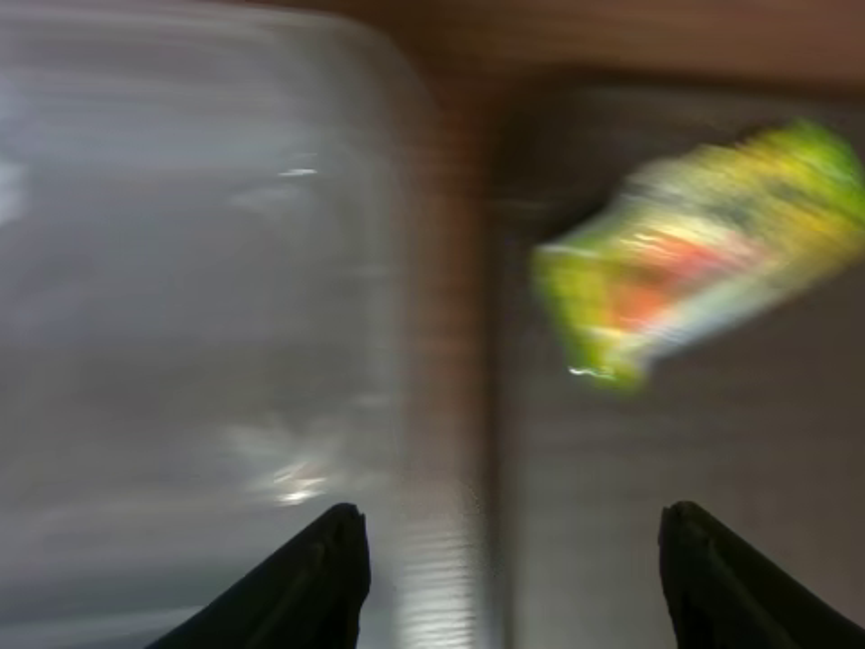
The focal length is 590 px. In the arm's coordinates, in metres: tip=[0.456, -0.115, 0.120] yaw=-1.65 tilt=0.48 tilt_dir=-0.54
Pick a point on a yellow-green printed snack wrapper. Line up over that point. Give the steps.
Yellow-green printed snack wrapper: at (734, 222)
Going straight down, the gripper lands at: (429, 405)
Error right in the image ≈ 0.120 m
Error up in the image ≈ 0.072 m
Image right, in the arm's axes = (cos(yaw), sin(yaw)) = (cos(-1.65), sin(-1.65)) = (-0.079, -0.997)
Image up, in the arm's axes = (-sin(yaw), cos(yaw)) = (0.997, -0.079)
Move = error right · image right + error up · image up = 0.120 · (-0.079, -0.997) + 0.072 · (0.997, -0.079) = (0.062, -0.125) m
New position = tip + move = (0.456, -0.115) + (0.062, -0.125) = (0.518, -0.240) m
Distance to move = √(0.062² + (-0.125)²) = 0.140 m
Lined up before the move (within 0.02 m)? 0.140 ≥ 0.02, so no
